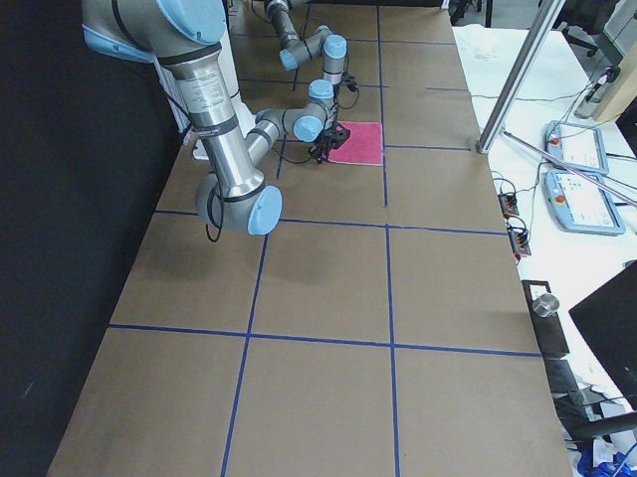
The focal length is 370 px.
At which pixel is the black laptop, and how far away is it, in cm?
(607, 319), 88.2 cm
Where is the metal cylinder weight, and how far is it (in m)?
(544, 305), 1.080 m
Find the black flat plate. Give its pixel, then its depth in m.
(549, 331), 1.066 m
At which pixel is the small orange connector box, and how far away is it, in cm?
(508, 201), 137.9 cm
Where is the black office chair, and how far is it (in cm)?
(591, 16), 298.2 cm
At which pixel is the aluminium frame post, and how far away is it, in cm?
(518, 86), 118.9 cm
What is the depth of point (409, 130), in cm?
151.7
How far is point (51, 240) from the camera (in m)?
0.901
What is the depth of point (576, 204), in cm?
140.0
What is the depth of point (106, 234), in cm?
114.9
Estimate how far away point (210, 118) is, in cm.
70.6
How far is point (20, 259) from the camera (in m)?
0.809
